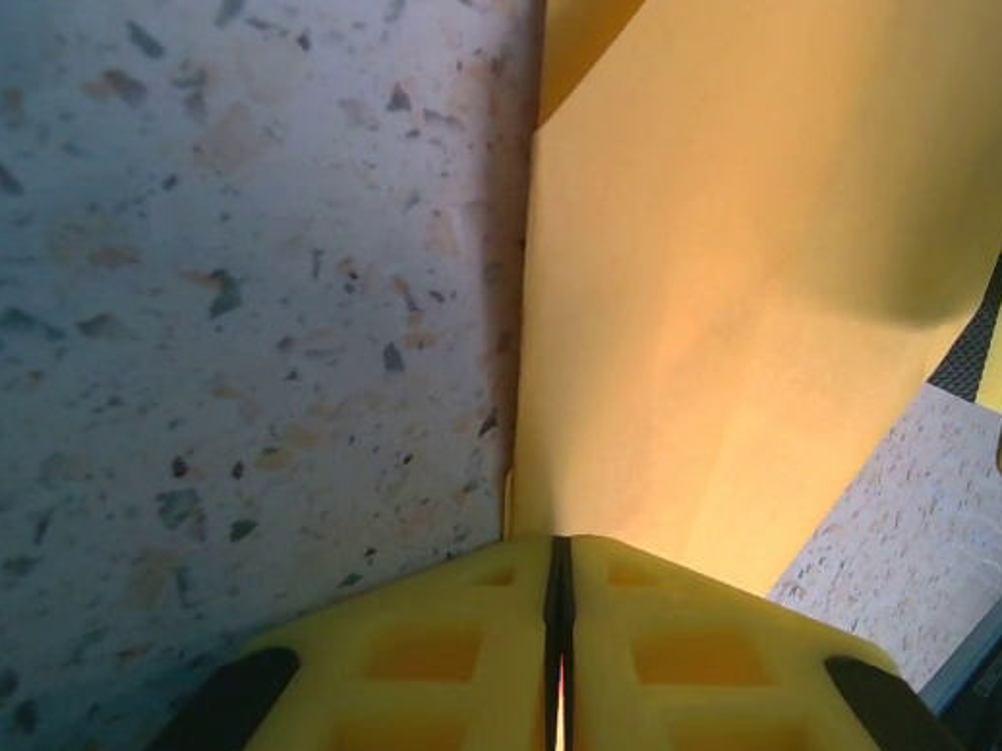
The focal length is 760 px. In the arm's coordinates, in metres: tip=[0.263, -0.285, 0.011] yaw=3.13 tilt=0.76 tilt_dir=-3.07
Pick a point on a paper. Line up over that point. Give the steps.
Paper: pixel (801, 80)
Going straight down, the gripper lands at: (559, 569)
Error right in the picture ~ 0.038 m
Error up in the picture ~ 0.055 m
Picture right, in the arm's axes = (cos(yaw), sin(yaw)) = (cos(3.13), sin(3.13)) = (-1.000, 0.012)
Picture up, in the arm's axes = (-sin(yaw), cos(yaw)) = (-0.012, -1.000)
Move = error right * picture right + error up * picture up = 0.038 * (-1.000, 0.012) + 0.055 * (-0.012, -1.000) = (-0.039, -0.055) m
Target = tip + move = (0.263, -0.285) + (-0.039, -0.055) = (0.224, -0.340) m
Length of the move = sqrt((-0.039)**2 + (-0.055)**2) = 0.067 m
Lined up before the move (within 0.02 m)? 0.067 >= 0.02, so no
